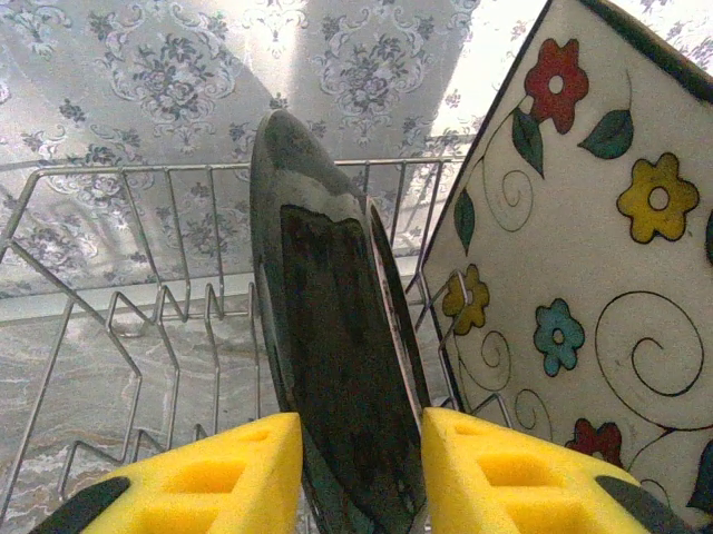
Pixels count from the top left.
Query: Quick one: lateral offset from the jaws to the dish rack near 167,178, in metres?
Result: Left: 0.121 m
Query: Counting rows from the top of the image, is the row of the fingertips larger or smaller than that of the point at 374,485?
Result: Smaller
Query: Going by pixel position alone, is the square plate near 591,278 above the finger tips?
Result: Yes
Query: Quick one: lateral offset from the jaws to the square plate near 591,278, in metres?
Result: Right: 0.102 m
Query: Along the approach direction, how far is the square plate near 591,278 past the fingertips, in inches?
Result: 4.0 in
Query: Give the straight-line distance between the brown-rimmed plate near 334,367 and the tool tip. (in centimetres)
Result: 2.5 cm
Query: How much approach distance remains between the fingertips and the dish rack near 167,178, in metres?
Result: 0.204 m
